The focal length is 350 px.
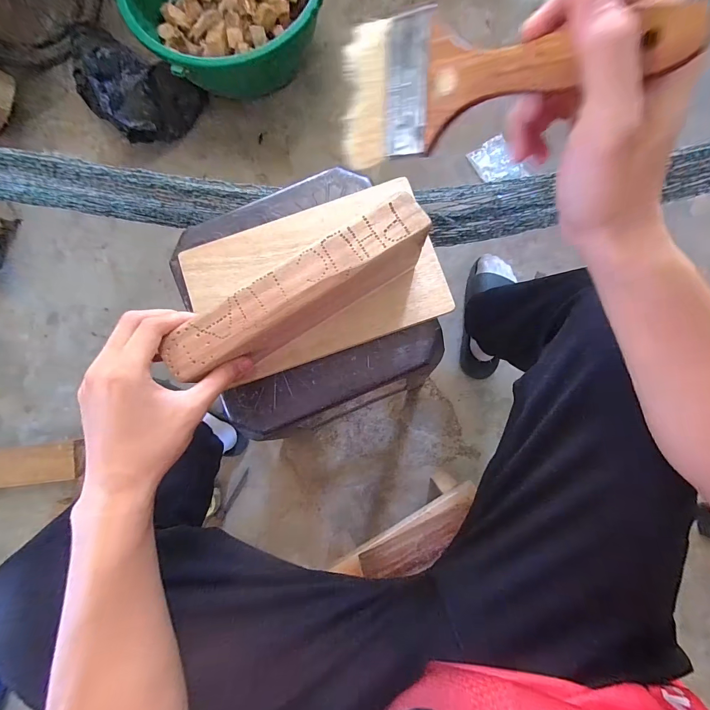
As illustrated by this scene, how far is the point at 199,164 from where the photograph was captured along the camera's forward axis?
35.97 inches

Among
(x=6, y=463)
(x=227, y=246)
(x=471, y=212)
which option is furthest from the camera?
(x=6, y=463)

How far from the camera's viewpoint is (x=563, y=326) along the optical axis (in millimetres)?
347

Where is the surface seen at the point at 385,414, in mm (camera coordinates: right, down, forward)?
(71, 140, 816)

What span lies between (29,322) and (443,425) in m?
1.069

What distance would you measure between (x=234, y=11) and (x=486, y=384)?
105.7cm

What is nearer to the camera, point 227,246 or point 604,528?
point 604,528

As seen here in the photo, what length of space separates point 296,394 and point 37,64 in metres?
1.241

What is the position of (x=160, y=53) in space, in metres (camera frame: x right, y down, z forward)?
(-0.425, -0.659, 0.764)

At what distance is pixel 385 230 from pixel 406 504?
0.678 metres

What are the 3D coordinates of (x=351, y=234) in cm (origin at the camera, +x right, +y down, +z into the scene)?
(-0.3, -9.6, 28.0)

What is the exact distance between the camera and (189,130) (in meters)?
0.922

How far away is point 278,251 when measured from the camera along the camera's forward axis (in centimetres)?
38.5

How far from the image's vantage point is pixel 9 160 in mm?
442

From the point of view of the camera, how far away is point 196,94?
0.926 meters

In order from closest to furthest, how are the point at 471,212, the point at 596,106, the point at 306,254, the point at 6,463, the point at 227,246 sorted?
1. the point at 596,106
2. the point at 306,254
3. the point at 227,246
4. the point at 471,212
5. the point at 6,463

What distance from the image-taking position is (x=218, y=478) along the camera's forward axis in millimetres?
805

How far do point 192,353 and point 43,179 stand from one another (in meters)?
0.433

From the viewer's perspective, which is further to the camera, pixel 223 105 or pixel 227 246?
pixel 223 105

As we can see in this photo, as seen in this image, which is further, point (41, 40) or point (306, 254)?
point (41, 40)

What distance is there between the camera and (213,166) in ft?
2.995

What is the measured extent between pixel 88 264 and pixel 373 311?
35.13 inches

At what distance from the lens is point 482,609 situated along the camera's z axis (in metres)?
0.335
